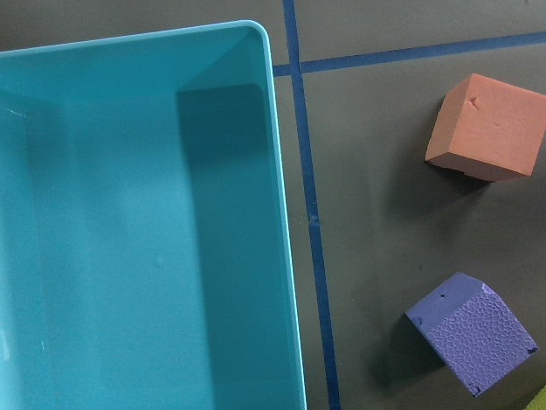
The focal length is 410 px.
How far away from the viewer does the point at (187, 21) sit? Roughly is fine.
Maybe 364 mm.
please estimate depth for the point at (367, 320)
Roughly is fine.
Depth: 359 mm.
Any idea how far the point at (187, 21) is from the point at (291, 10)? Roughly is fine.
About 93 mm, straight-line.
How far away from the viewer does the point at (291, 10) sit? Roughly is fine.
Looks like 361 mm.
Depth estimate for the point at (256, 121), please. Roughly is fine.
Maybe 361 mm.
